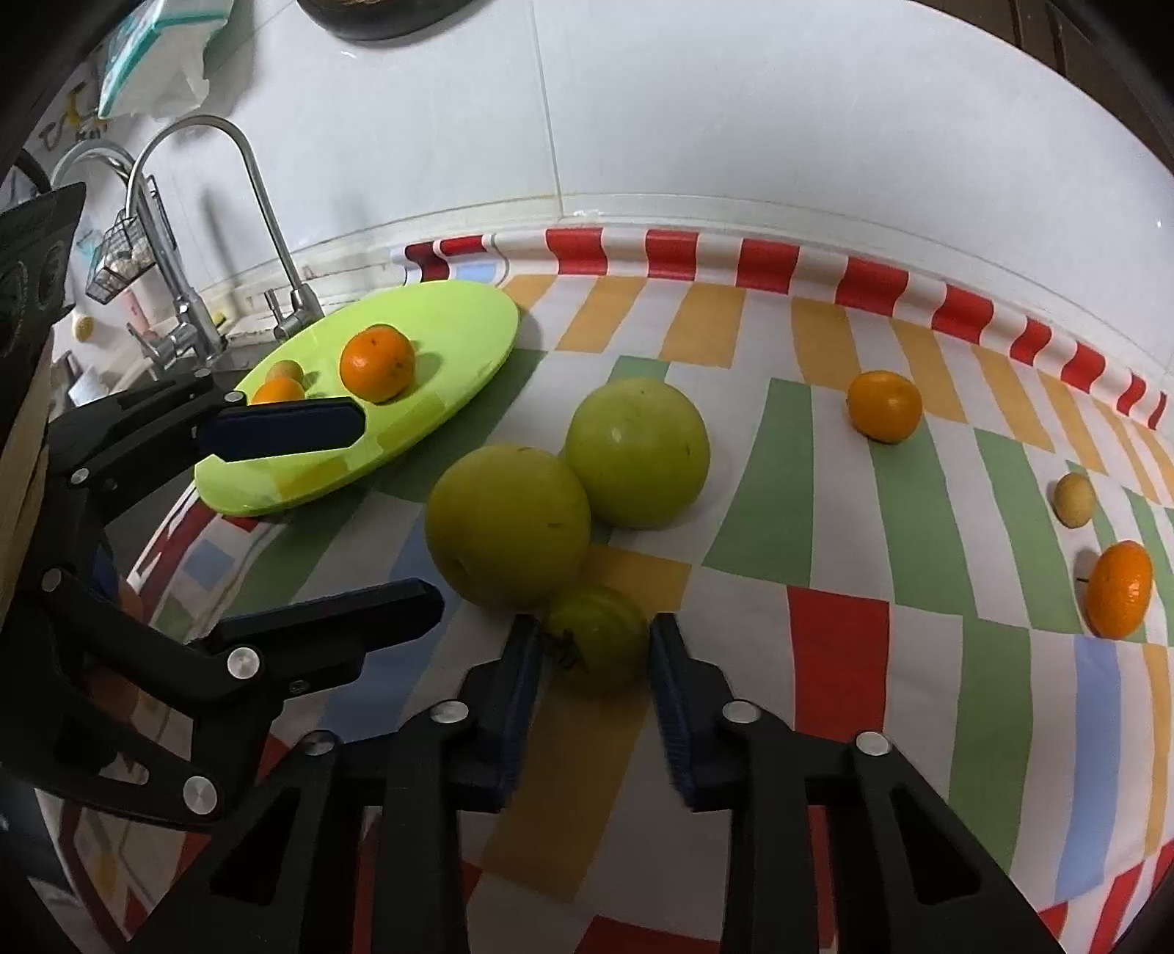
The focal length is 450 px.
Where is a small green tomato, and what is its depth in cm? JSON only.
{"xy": [599, 637], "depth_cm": 10.9}
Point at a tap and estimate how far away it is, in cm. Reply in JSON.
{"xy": [267, 207], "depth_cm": 23.4}
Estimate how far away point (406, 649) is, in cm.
13.3
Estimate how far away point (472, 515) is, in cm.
11.3
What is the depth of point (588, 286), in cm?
29.0
